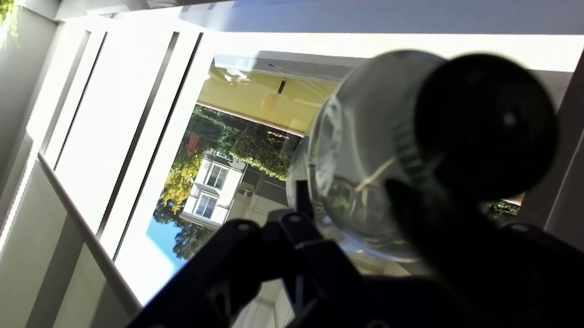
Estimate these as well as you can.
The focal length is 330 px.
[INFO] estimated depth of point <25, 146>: 4 feet
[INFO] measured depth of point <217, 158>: 7 feet
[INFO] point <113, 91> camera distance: 4 feet
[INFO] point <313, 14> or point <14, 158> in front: Point <313, 14>
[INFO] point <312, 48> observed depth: 2 feet
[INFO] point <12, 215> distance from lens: 5 feet
